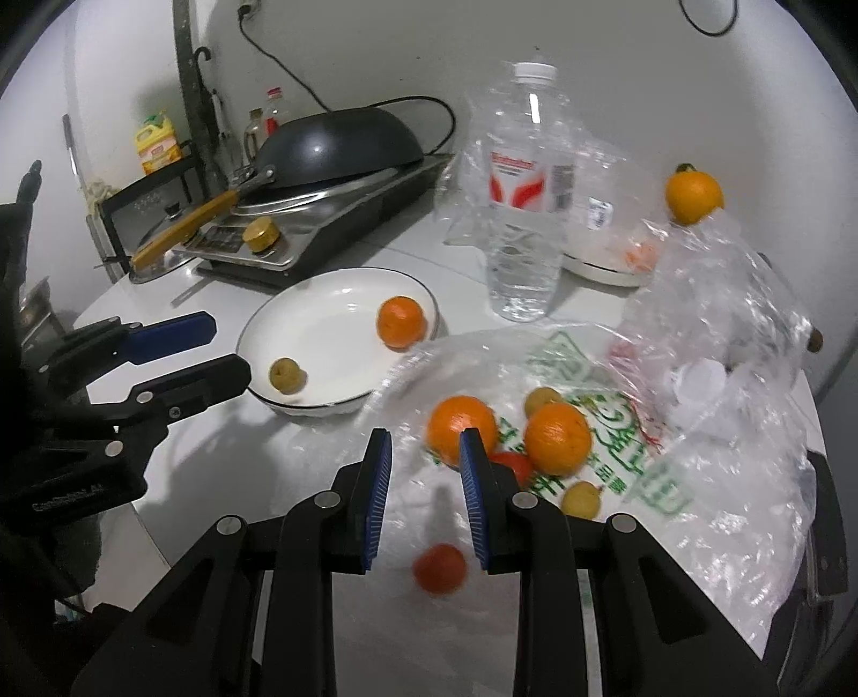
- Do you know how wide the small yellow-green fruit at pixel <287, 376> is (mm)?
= 31
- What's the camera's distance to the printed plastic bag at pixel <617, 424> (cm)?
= 20.9
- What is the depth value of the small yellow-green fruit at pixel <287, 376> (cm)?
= 23.7
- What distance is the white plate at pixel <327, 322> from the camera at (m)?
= 0.310
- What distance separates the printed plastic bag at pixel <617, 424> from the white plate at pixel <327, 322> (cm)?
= 26.8
